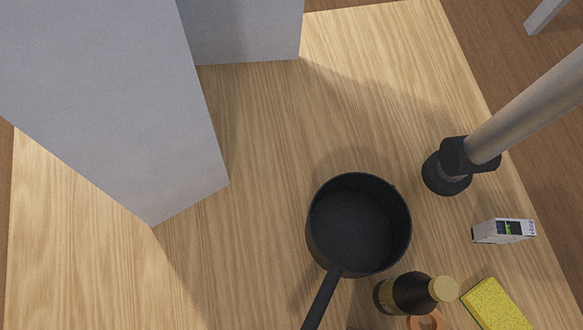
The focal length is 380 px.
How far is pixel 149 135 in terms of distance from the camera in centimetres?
44.0

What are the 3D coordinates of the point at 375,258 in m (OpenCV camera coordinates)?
(0.151, 0.169, 0.683)

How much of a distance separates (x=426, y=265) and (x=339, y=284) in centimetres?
16.3

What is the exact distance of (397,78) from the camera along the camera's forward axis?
0.835 metres

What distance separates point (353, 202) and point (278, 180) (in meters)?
0.149

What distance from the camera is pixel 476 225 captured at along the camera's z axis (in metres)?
0.695

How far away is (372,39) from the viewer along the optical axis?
871mm

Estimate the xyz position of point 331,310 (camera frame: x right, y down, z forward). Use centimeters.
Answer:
(6.8, 25.0, 65.1)

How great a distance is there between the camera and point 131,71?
13.41 inches

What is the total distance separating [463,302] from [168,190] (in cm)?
53.6

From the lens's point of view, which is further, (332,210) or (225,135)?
(225,135)

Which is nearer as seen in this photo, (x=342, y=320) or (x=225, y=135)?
(x=342, y=320)

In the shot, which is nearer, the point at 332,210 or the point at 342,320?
the point at 342,320

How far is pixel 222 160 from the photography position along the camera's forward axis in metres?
0.614

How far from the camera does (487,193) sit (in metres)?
0.745

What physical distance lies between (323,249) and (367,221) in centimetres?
10.0

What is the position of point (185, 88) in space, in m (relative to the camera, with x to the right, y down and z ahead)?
(-0.113, -0.082, 0.404)

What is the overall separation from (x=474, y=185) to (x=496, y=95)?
1386 millimetres

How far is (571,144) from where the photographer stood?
1.820 metres

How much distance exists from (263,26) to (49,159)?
0.484m

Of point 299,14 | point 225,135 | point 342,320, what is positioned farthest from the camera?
point 225,135

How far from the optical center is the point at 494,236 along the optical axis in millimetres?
645

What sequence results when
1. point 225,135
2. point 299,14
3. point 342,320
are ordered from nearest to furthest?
1. point 342,320
2. point 299,14
3. point 225,135
